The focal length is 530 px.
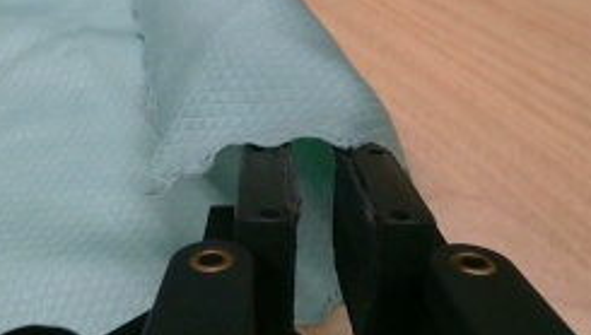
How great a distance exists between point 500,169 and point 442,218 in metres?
0.023

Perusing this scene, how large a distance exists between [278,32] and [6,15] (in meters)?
0.102

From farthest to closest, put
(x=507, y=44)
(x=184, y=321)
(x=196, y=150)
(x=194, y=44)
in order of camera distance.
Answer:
(x=507, y=44)
(x=194, y=44)
(x=196, y=150)
(x=184, y=321)

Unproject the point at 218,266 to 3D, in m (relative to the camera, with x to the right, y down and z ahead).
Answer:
(-0.010, 0.013, 0.070)

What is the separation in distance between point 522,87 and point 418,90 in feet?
0.101

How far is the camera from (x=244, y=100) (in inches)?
4.85

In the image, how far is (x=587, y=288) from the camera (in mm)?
129

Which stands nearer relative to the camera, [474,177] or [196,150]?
[196,150]

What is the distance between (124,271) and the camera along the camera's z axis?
115 mm

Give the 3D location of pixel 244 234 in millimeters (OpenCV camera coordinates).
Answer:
(-7, 10, 77)

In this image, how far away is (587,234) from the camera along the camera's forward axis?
0.447 feet

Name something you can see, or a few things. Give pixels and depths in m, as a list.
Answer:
- cloth [1,116]: 0.154 m

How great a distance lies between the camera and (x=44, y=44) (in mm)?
169

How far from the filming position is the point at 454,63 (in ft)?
0.540

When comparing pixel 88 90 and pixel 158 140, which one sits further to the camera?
pixel 88 90

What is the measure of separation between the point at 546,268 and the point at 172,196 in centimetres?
9.4

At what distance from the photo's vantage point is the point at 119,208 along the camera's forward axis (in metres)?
0.128

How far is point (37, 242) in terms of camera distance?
0.123 meters
